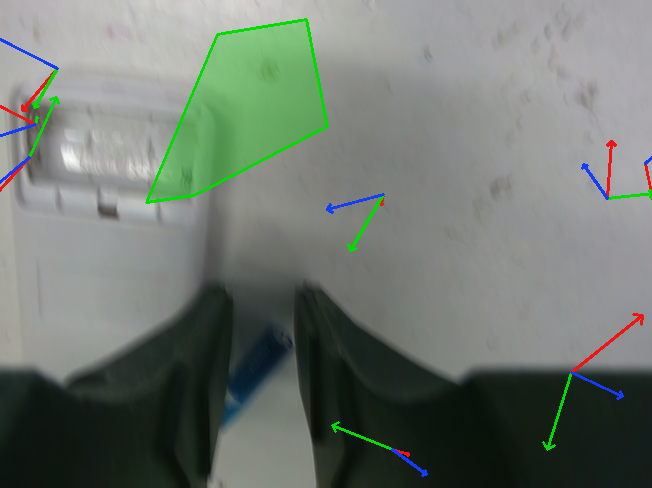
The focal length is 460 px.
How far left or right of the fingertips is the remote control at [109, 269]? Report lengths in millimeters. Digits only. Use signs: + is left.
43
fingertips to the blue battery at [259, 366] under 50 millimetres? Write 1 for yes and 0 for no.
1
